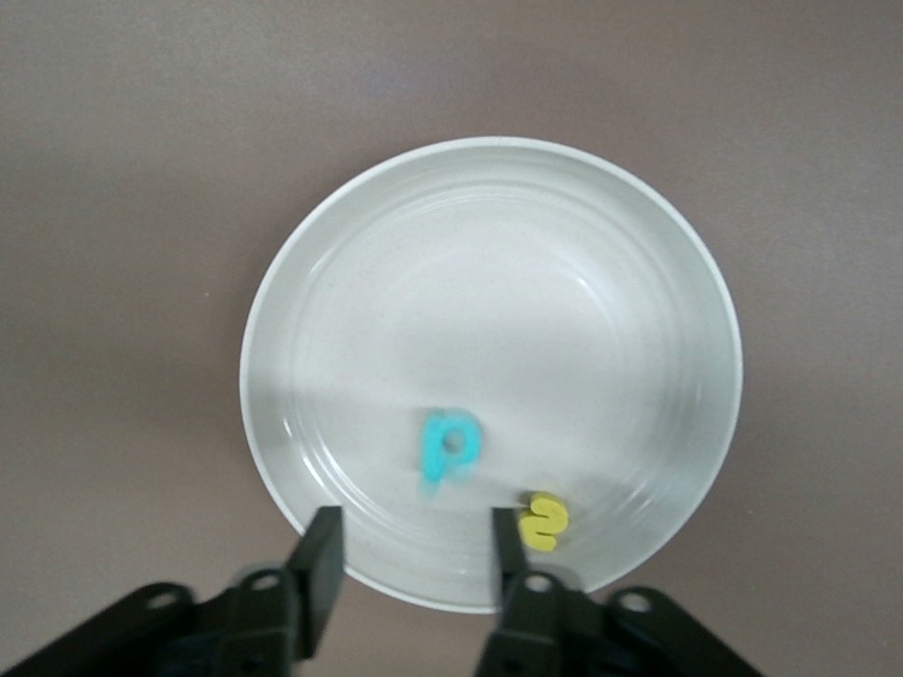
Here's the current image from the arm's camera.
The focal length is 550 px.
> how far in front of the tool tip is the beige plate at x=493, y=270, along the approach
Around 6.9 cm to go.
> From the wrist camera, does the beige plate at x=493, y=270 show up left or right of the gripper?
Confirmed: right.
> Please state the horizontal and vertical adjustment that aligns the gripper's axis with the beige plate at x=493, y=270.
Shift 2.7 cm right and 8.1 cm up.
